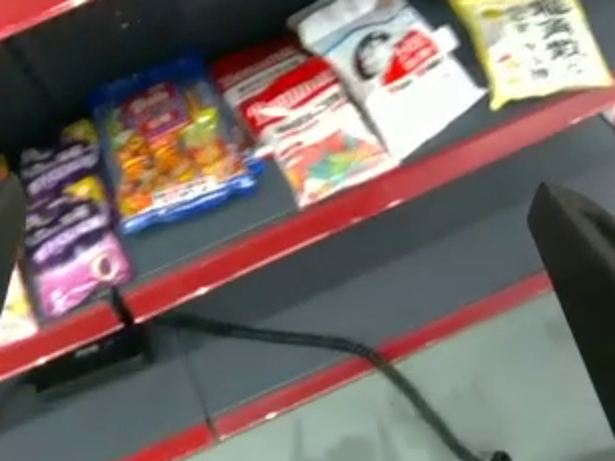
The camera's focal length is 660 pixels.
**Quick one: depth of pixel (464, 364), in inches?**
46.2 in.

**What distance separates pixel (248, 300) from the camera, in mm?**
1156 mm.

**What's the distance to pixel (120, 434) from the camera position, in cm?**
105.7 cm.

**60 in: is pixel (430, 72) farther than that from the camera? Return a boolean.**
False

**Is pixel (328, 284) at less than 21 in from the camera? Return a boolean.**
False

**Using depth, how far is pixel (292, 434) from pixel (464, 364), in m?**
0.320 m.

